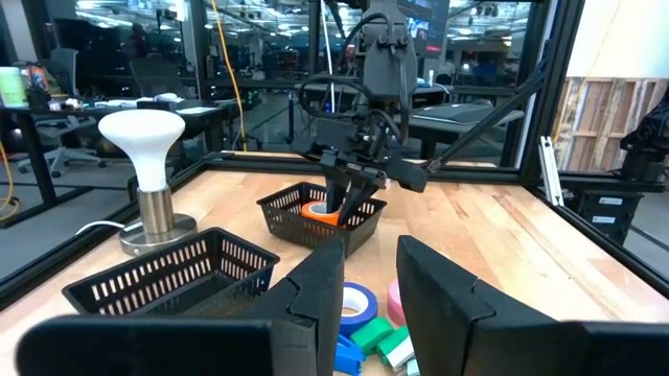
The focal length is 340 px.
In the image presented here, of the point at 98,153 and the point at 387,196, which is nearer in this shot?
the point at 387,196

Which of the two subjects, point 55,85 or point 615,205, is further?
point 55,85

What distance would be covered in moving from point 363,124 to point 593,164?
4132 mm

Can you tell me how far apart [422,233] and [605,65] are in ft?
12.940

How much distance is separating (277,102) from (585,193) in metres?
3.134

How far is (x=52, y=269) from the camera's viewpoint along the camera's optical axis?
0.401 metres

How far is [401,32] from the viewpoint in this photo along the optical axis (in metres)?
0.377

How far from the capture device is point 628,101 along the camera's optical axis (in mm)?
3329

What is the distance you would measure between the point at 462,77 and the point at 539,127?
2.822 metres

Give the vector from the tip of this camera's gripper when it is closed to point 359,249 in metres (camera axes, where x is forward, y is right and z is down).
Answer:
(0.369, 0.020, 0.061)

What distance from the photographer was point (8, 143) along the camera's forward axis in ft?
10.976

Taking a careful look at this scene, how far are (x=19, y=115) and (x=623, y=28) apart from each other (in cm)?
501.0

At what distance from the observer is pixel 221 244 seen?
1.306ft

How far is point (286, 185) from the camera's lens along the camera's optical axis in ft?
2.343

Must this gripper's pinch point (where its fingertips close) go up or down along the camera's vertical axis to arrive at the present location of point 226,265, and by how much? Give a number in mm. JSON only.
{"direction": "down", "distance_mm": 67}

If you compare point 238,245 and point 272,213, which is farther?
point 272,213

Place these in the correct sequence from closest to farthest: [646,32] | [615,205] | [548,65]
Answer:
[548,65], [615,205], [646,32]

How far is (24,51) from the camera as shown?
9.688 ft

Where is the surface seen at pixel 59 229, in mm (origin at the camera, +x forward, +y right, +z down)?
(2392, -1991, 264)

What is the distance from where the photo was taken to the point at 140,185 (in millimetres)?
443

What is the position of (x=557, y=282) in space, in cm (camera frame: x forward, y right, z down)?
(41.3, 27.1, 11.1)

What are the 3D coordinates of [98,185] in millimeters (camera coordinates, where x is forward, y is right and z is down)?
(3140, -2236, -65)

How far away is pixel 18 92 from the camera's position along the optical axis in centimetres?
208.6

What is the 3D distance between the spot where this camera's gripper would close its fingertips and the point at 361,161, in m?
0.321

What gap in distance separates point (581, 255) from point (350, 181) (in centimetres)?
34.8

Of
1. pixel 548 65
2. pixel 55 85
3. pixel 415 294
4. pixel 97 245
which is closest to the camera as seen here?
pixel 415 294

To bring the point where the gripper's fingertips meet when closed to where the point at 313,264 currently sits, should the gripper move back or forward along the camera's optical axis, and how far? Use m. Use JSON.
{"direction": "back", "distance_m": 0.028}
